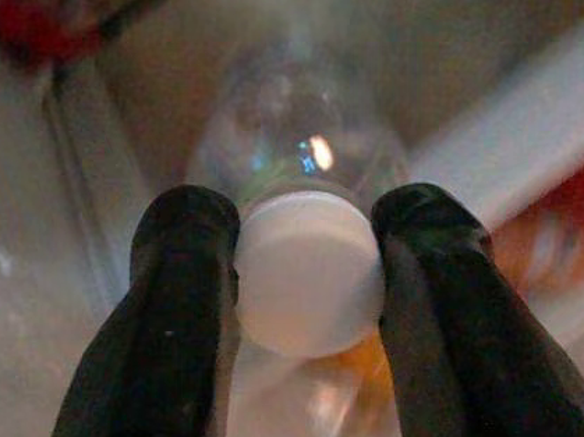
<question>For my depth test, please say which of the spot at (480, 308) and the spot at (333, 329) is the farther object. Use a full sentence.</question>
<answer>Between the spot at (480, 308) and the spot at (333, 329), the more distant from the lens is the spot at (333, 329).</answer>
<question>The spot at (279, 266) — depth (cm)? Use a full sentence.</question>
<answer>Judging by eye, the spot at (279, 266) is 9.2 centimetres from the camera.</answer>
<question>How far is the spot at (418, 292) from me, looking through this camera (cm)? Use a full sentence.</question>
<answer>Relative to the camera, the spot at (418, 292) sits at a depth of 7.7 centimetres.</answer>
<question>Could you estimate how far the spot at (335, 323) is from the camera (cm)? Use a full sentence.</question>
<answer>From the viewpoint of this photo, the spot at (335, 323) is 9.7 centimetres away.</answer>
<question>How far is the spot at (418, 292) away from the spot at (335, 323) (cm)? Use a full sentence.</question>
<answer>The distance from the spot at (418, 292) to the spot at (335, 323) is 2.3 centimetres.</answer>
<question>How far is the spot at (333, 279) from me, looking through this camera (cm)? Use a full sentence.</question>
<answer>From the viewpoint of this photo, the spot at (333, 279) is 9.3 centimetres away.</answer>
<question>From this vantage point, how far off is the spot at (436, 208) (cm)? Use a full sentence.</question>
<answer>From where the picture was taken, the spot at (436, 208) is about 9.3 centimetres away.</answer>
